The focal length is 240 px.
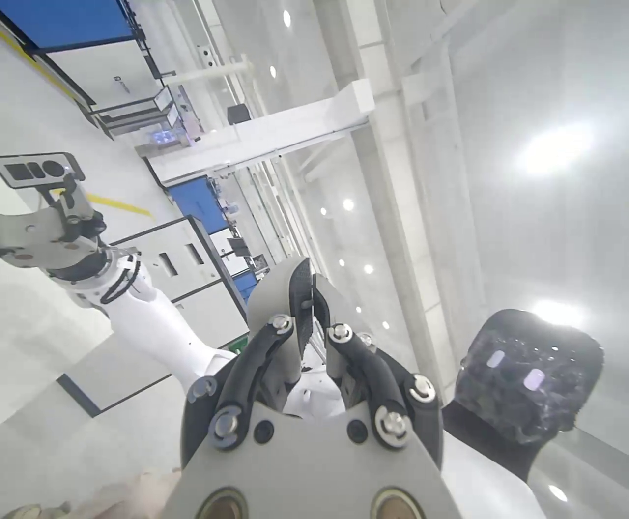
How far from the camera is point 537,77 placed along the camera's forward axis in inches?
69.97

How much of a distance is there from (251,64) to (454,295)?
5.092 meters

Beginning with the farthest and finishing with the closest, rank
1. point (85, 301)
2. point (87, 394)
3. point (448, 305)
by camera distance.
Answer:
point (448, 305) → point (87, 394) → point (85, 301)

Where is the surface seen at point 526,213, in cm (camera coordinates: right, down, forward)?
(222.7, -64.9, 224.5)

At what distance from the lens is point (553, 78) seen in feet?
5.574

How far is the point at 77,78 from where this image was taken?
2.087 metres

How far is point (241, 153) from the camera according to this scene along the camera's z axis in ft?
10.881

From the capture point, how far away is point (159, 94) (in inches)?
105.58

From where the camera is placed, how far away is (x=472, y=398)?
34.8 centimetres

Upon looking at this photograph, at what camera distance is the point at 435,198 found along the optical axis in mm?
2968

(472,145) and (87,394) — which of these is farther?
(472,145)

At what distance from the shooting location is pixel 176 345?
44.2 cm

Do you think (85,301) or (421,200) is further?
(421,200)

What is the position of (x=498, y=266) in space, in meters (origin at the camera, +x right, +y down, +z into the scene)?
(2.299, -0.120, 2.689)

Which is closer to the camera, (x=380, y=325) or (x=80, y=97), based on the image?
(x=80, y=97)

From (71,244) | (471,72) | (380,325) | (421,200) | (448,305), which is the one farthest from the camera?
(380,325)

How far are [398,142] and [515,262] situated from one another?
2.004 meters

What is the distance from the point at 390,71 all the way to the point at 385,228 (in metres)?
1.978

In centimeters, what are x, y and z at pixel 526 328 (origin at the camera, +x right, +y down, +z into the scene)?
(33.1, 7.9, 33.4)

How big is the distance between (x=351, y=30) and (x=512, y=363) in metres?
3.561

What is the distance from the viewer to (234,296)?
123.9 cm

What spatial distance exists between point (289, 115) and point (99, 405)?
3.379 m

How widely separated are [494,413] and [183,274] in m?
1.237
